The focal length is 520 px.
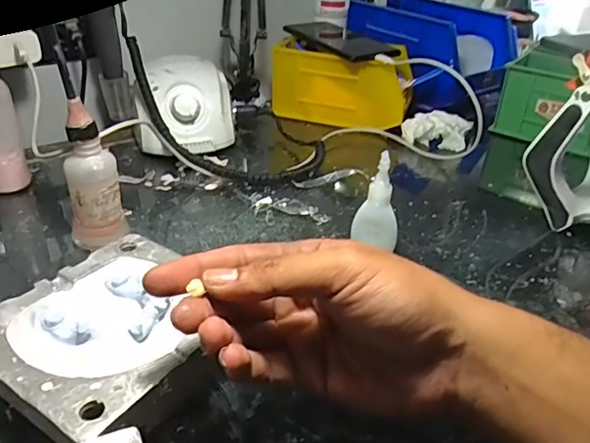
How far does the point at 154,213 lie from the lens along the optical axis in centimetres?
46.5

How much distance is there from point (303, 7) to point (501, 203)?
0.40 meters

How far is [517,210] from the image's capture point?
508 mm

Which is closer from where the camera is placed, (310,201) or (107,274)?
(107,274)

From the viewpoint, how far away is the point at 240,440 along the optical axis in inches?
10.84

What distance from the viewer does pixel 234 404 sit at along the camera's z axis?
0.29m

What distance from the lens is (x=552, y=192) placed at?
0.45 meters

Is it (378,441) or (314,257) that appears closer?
(314,257)

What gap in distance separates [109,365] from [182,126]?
32.9cm

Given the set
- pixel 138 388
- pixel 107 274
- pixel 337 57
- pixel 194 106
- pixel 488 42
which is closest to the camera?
pixel 138 388

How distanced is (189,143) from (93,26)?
15.6 cm

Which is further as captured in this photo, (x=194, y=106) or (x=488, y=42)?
(x=488, y=42)

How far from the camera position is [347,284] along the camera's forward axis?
227mm

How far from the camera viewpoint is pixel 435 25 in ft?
2.19

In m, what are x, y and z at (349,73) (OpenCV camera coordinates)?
(0.065, -0.178, 0.630)

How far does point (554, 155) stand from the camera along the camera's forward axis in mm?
432

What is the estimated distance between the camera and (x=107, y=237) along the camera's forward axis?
1.354ft

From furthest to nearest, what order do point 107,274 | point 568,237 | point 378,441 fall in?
point 568,237
point 107,274
point 378,441

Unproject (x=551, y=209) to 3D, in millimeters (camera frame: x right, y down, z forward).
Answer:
(226, -10, 462)

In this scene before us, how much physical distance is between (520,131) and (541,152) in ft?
0.76

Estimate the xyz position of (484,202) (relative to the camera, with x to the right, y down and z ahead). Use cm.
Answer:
(18.9, -1.9, 52.2)

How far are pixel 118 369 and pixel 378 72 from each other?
1.539 ft

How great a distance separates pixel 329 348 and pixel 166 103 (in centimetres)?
36.8
